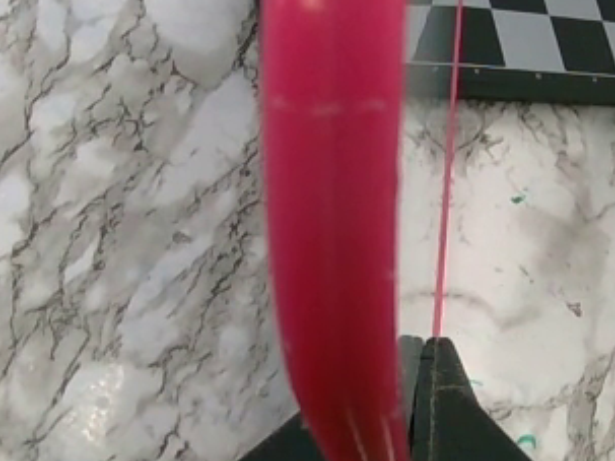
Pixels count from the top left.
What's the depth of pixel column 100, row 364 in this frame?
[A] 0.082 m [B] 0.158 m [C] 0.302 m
[C]
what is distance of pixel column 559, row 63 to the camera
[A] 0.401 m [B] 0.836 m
[A]
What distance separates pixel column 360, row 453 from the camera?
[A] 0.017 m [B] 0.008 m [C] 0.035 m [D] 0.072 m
[D]
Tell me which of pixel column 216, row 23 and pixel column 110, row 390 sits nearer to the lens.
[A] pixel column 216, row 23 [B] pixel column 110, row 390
[B]
